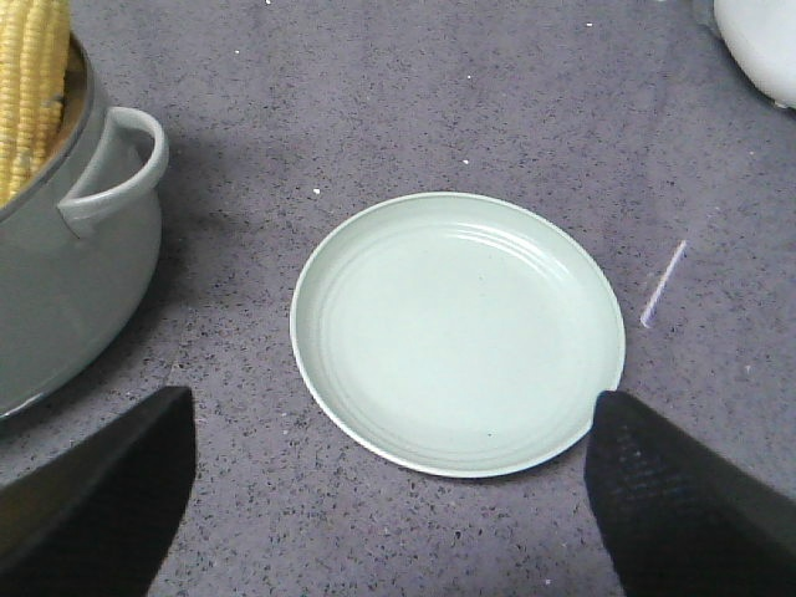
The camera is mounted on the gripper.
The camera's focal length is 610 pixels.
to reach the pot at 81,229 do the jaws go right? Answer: Nope.
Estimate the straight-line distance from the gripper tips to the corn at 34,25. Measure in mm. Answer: The distance separating the corn at 34,25 from the fingertips is 293 millimetres.
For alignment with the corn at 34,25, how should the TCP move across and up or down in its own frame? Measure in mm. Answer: In the gripper's own frame, pointing the fingers straight at the corn at 34,25 calls for a shift of 176 millimetres to the left and 80 millimetres up.
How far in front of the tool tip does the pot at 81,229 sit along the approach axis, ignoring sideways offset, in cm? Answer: For the fingertips to be even with the pot at 81,229, the arm must advance 18.6 centimetres.
